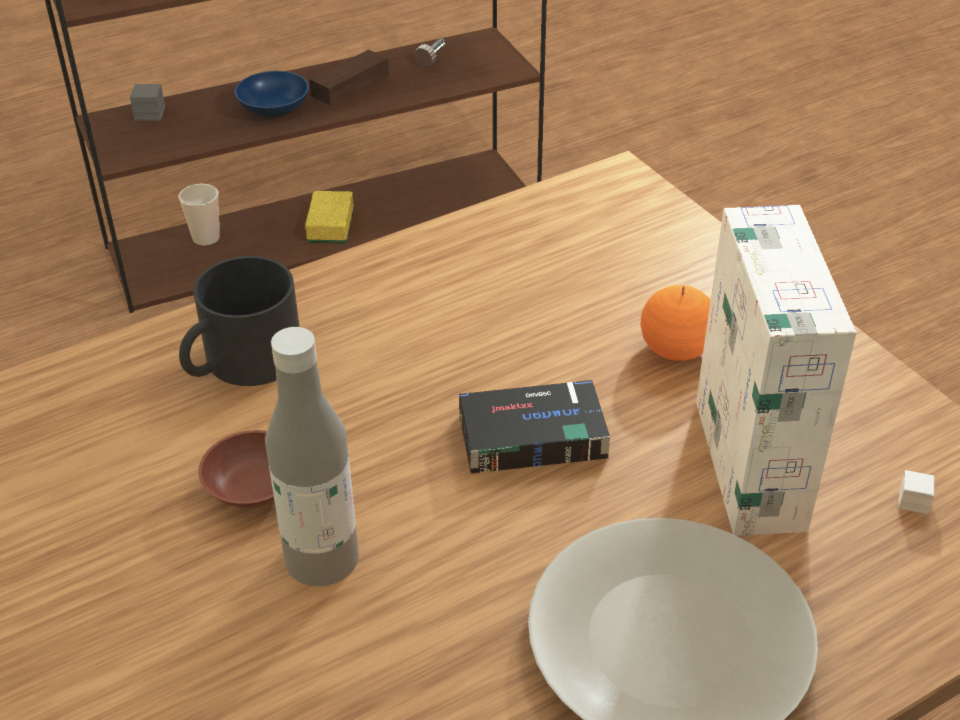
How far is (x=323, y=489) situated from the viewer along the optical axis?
96.0cm

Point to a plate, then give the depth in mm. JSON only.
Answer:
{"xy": [671, 626], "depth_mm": 994}

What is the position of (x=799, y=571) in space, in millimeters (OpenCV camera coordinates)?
(256, 169, 1038)

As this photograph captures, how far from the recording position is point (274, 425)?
0.94 m

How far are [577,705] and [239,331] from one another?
461 mm

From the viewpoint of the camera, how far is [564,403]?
3.760 feet

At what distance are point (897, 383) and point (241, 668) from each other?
64.7 centimetres

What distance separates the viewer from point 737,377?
40.39 inches

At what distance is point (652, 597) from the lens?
101.5 cm

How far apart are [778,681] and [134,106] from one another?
5.276 ft

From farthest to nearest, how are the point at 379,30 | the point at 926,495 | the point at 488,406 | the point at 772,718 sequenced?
the point at 379,30 → the point at 488,406 → the point at 926,495 → the point at 772,718

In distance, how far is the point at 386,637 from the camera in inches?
39.08

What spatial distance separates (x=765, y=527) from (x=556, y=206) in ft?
1.63

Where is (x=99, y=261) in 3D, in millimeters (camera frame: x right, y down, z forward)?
(-692, -179, 2359)

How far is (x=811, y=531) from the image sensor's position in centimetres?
107.0

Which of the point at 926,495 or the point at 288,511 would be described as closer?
the point at 288,511

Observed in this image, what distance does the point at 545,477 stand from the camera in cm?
111.8

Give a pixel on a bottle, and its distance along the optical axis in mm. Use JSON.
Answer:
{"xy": [309, 468], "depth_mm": 942}

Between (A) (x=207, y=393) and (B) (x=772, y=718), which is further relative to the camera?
(A) (x=207, y=393)
